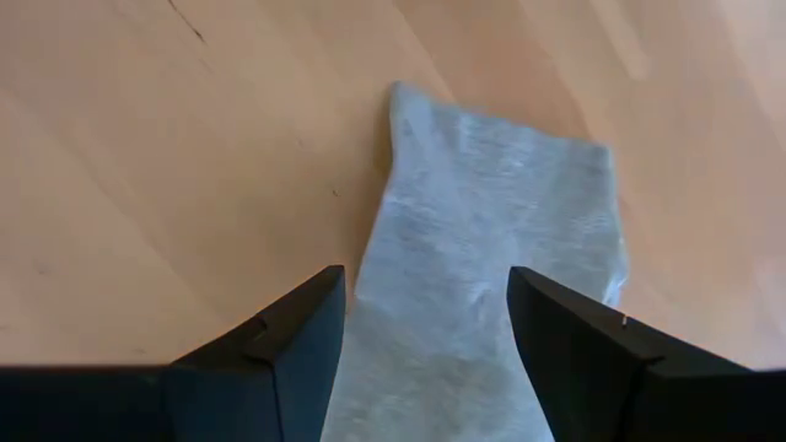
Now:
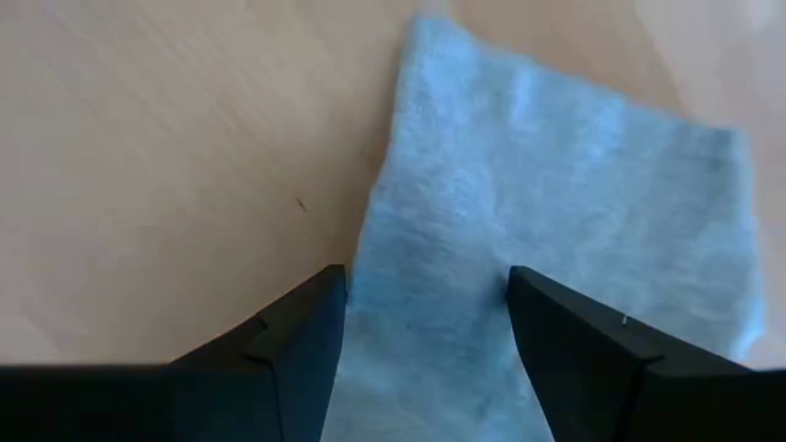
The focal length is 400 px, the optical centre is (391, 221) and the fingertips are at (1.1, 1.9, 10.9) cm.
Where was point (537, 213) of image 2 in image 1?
[483, 205]
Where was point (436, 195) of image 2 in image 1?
[424, 192]
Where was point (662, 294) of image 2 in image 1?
[560, 256]
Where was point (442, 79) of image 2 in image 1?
[416, 122]
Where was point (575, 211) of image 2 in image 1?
[504, 204]
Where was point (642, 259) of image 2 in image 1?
[547, 234]
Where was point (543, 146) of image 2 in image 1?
[482, 163]
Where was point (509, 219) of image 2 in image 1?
[469, 208]
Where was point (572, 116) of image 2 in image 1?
[498, 141]
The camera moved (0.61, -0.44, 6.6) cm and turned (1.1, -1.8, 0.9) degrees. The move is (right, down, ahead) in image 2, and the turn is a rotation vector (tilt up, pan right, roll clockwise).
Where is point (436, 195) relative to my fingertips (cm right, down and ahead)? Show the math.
Match in image 1: (424, 192)
Lens distortion: small
With the camera's turn undone = (424, 192) rotated by (-1.1, 1.8, -0.9) degrees = (436, 199)
Parallax in y = 199 - 195 = 4 px, too small to triangulate
Estimated depth ≈ 11.1 cm
Right of the camera = (x - centre x) * depth / focal length = (436 - 391) * 11.1 / 400 = 1.2 cm
Down from the camera = (y - centre y) * depth / focal length = (195 - 221) * 11.1 / 400 = -0.7 cm
From the fingertips = (right, down, depth) - fingertips = (1.2, -0.7, 11.1) - (1.1, 1.9, 10.9) = (0.1, -2.6, 0.2) cm
Is that point where the fingertips would close? no
